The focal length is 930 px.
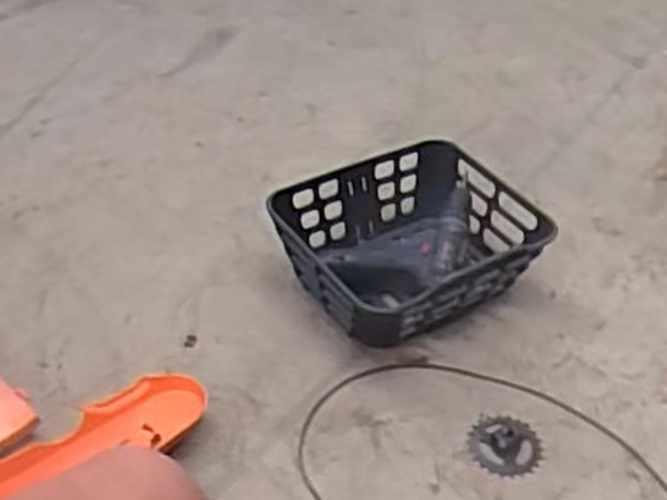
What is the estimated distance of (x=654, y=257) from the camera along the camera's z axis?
1.358 m

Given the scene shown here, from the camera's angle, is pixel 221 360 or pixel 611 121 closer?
pixel 221 360

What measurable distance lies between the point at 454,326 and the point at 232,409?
31.0 centimetres

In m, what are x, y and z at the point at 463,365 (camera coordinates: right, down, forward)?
(0.164, 0.145, 1.164)

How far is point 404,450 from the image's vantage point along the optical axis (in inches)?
42.09

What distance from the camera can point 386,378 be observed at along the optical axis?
3.767 ft

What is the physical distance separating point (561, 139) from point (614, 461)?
692 mm

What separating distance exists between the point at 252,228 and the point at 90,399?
0.396 m

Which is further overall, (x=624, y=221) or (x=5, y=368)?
(x=624, y=221)

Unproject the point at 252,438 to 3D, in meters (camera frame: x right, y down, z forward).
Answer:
(-0.090, 0.213, 1.065)

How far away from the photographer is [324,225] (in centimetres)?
128.4

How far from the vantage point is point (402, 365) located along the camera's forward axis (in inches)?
45.75

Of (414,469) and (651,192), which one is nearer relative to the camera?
(414,469)

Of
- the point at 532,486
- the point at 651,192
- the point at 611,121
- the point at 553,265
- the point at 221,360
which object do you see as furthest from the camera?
the point at 611,121

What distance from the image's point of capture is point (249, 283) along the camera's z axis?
125.3cm

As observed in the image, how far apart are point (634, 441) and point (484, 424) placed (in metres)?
0.181

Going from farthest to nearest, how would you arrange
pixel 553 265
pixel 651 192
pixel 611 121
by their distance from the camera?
pixel 611 121, pixel 651 192, pixel 553 265

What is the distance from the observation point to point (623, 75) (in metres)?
1.740

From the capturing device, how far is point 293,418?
3.576 feet

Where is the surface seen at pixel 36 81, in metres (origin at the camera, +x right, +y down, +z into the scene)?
(-0.496, -0.283, 1.602)

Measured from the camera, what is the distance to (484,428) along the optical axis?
108.9 cm

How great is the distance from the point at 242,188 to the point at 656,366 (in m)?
0.665

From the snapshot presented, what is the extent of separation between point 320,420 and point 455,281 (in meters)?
0.232
